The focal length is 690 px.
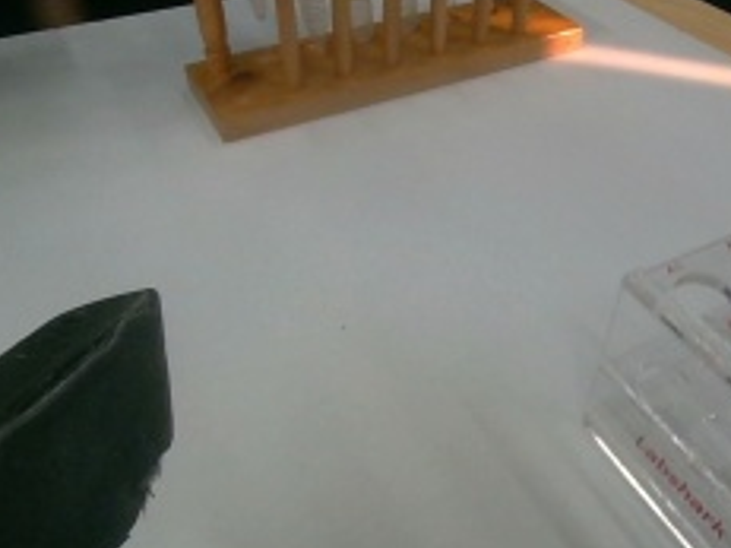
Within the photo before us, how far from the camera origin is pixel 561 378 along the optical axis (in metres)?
0.249

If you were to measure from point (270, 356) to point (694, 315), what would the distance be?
0.153 m

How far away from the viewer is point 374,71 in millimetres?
393

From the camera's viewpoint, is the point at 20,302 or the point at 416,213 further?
the point at 416,213

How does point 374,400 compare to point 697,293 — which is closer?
point 697,293

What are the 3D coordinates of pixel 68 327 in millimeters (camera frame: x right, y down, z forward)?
(-33, 6, 81)

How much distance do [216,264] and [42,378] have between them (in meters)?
0.237

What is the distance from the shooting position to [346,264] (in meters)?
0.300

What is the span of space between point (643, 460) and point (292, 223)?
184 mm

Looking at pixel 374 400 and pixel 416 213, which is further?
pixel 416 213

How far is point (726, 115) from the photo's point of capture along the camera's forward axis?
1.236 ft

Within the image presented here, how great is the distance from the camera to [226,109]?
1.217 ft

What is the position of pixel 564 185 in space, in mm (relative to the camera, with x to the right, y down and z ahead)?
(100, -44, 335)

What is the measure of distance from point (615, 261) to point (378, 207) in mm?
112

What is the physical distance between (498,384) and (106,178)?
22.3 centimetres

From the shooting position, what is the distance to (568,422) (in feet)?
0.771

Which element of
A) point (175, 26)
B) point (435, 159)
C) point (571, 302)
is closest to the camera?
point (571, 302)

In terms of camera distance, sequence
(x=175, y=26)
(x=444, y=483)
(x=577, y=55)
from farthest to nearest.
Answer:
(x=175, y=26), (x=577, y=55), (x=444, y=483)

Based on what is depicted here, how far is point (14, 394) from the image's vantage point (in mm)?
67

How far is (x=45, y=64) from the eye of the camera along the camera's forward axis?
0.446 meters

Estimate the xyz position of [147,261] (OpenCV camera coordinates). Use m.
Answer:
(-0.093, -0.005, 0.307)

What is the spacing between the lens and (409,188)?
1.111ft

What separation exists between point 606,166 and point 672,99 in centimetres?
8.8
